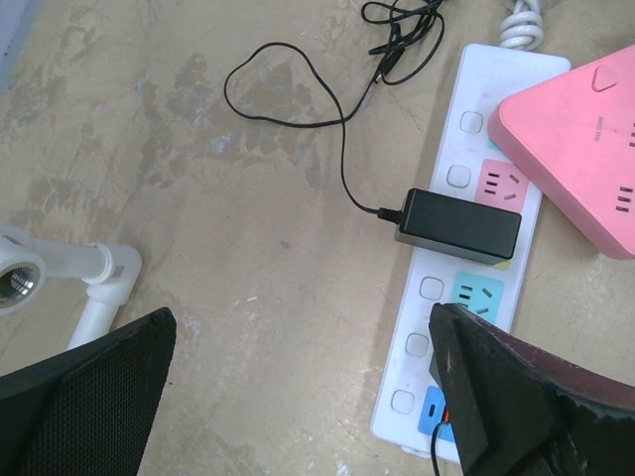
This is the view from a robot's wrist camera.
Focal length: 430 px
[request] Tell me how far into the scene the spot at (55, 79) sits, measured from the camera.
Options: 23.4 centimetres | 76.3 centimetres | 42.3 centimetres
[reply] 42.3 centimetres
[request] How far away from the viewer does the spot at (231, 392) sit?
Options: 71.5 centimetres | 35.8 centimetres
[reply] 35.8 centimetres
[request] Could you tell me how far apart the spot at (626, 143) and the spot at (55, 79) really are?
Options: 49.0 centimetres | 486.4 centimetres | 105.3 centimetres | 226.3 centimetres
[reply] 49.0 centimetres
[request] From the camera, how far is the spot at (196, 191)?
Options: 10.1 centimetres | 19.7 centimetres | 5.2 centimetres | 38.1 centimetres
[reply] 38.1 centimetres
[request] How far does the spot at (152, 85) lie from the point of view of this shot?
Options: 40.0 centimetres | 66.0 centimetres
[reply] 40.0 centimetres
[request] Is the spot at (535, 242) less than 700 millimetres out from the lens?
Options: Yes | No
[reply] Yes
